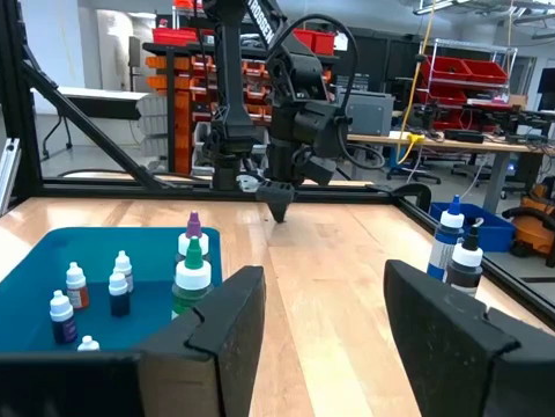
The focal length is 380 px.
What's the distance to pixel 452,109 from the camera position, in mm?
3379 mm

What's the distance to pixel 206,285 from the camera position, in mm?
300 mm

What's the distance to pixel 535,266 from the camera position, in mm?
2465 mm

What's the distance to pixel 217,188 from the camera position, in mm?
758 mm

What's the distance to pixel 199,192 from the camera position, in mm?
750 mm

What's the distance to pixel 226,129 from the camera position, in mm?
692 mm

